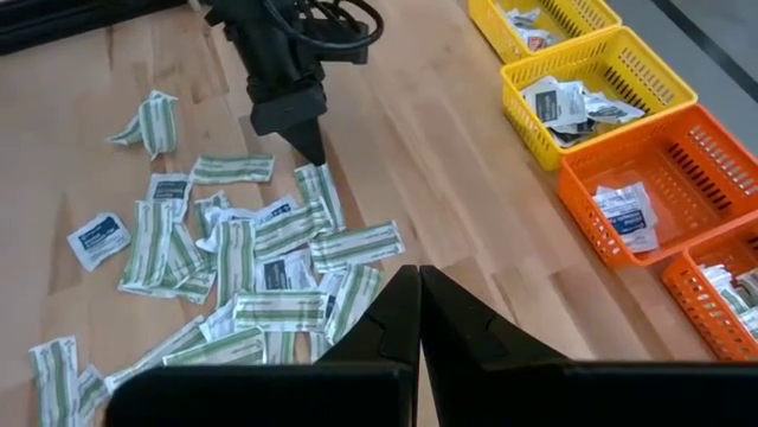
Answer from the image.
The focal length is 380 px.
At what distance from the camera does the orange tray near (678, 153) appear? Answer: approx. 38.2 centimetres
Report the point-to-point distance between the narrow white-and-green strip near (353, 247) and the orange tray near (678, 153). Answer: approx. 33.9 centimetres
What would you say the width of the narrow white-and-green strip near (353, 247) is? Answer: approx. 3.4 centimetres
What does the narrow white-and-green strip near (353, 247) measure lengthwise? Answer: approx. 8.6 centimetres
